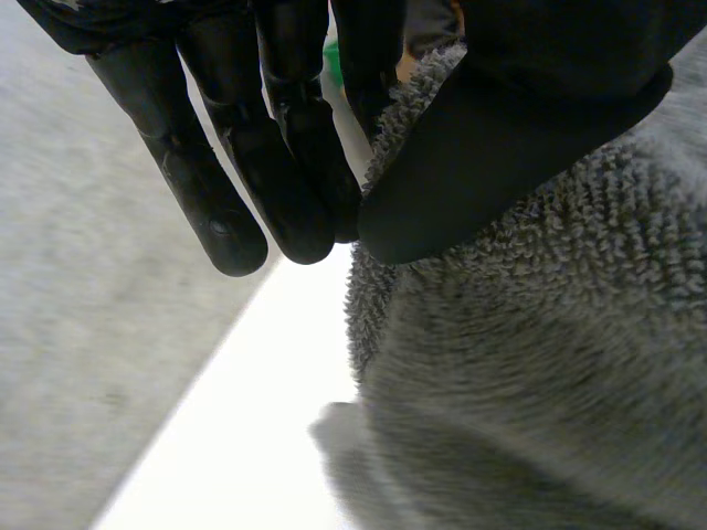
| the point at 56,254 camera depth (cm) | 58 |
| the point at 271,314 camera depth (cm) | 58 |
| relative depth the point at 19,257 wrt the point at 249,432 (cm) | 19 |
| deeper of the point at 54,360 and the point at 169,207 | point at 169,207 |
